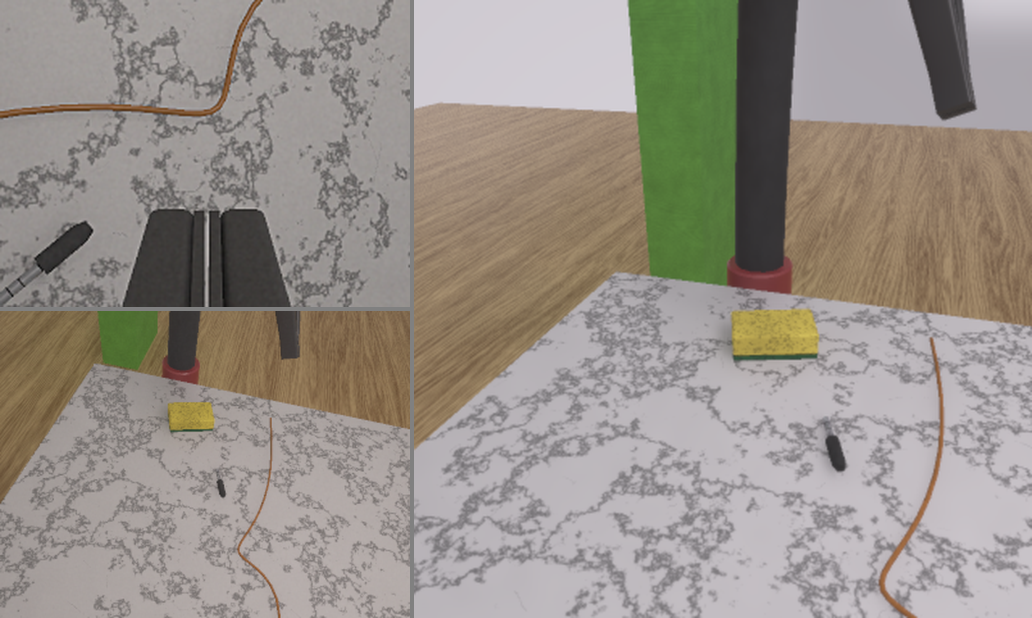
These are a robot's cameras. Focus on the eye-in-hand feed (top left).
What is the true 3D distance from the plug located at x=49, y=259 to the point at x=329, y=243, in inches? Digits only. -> 8
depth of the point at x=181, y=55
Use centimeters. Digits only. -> 42
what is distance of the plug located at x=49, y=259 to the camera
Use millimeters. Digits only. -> 378
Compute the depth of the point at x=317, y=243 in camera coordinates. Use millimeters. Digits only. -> 463
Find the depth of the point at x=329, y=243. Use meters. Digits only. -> 0.47
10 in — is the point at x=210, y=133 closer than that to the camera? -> No
